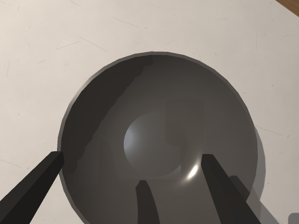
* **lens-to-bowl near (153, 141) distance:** 20.3 cm.
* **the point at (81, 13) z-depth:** 22.1 cm.
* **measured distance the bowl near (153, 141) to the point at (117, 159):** 4.3 cm.
